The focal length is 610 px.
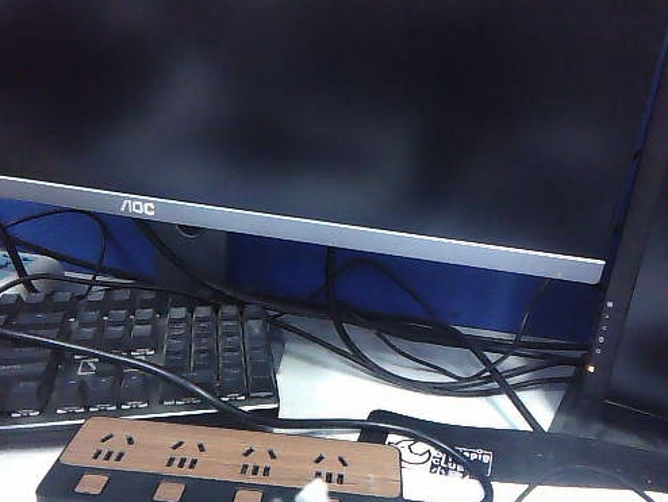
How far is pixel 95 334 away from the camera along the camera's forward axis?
0.449m

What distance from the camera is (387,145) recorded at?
0.396 metres

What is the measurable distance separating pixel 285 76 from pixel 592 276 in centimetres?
23.8

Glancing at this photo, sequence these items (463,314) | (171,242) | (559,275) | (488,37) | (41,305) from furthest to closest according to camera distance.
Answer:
(463,314) > (171,242) > (41,305) > (559,275) > (488,37)

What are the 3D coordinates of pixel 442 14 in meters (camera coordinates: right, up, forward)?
(0.064, 0.139, 0.366)

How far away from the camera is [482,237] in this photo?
40.8 cm

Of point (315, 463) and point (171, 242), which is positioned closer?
point (315, 463)

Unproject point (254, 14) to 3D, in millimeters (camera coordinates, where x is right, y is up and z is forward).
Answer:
(-48, 144, 380)

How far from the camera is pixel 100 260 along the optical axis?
0.610 metres

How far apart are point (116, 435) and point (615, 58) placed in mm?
371

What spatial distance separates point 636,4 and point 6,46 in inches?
15.31

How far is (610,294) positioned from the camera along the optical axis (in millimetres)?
415

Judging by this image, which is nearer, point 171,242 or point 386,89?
point 386,89

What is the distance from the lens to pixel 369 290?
0.587 m

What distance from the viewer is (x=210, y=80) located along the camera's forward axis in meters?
0.398

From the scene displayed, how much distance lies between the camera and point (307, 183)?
412mm

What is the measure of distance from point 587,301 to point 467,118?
25.8 cm

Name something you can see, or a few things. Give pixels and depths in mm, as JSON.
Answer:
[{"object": "power strip", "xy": [223, 483], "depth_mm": 346}]
